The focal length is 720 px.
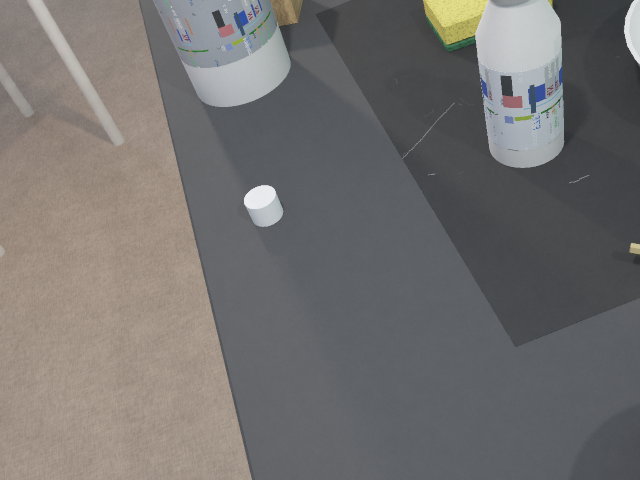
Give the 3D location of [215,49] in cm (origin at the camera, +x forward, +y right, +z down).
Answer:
(57.2, -8.3, -15.1)

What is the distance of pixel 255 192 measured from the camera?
50.0 cm

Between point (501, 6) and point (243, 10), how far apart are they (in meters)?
0.23

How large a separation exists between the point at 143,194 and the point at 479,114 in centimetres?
116.0

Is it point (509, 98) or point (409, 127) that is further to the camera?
point (409, 127)

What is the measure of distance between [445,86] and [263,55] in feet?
0.49

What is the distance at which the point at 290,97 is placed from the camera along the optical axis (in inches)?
23.56

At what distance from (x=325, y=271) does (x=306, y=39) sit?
0.28 meters

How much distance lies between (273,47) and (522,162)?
0.784 feet

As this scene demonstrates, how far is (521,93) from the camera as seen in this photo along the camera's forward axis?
430 millimetres

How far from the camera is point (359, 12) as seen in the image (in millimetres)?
661

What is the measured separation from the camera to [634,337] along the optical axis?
371 mm

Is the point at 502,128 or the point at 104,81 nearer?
the point at 502,128

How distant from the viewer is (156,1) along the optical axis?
56.0 centimetres

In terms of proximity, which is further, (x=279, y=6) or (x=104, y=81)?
(x=104, y=81)

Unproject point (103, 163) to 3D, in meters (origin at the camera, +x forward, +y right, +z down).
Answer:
(1.690, -0.506, -0.179)

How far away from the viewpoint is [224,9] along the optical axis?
1.807ft

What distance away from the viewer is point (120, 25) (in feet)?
7.08

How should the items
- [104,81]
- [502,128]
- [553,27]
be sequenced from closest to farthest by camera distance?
1. [553,27]
2. [502,128]
3. [104,81]

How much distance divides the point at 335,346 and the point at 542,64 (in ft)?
0.66

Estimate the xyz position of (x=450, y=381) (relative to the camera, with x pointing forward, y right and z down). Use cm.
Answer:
(38.2, 6.9, 7.5)

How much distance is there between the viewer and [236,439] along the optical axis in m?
1.10

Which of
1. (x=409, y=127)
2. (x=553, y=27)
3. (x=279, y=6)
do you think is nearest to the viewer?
(x=553, y=27)
